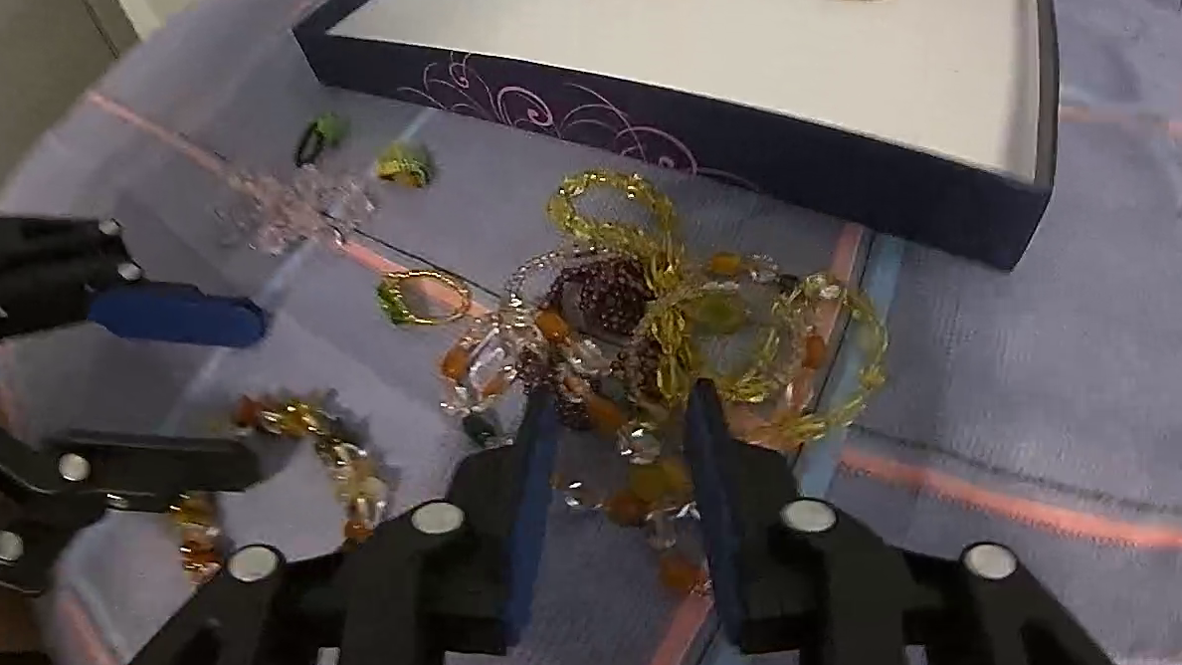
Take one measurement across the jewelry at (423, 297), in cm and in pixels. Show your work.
True size ≈ 2.7 cm
Edges: (376, 297), (472, 297)
Size in pixels = 472 - 376 = 96 px
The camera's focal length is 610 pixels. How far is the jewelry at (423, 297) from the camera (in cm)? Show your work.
Depth = focal length · true size / size in pixels = 610 · 2.7 / 96 = 17.2 cm
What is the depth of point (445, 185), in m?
0.198
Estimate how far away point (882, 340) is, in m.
0.134
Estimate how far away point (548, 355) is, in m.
0.140
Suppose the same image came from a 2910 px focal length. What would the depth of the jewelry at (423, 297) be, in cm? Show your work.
Depth = focal length · true size / size in pixels = 2910 · 2.7 / 96 = 81.8 cm
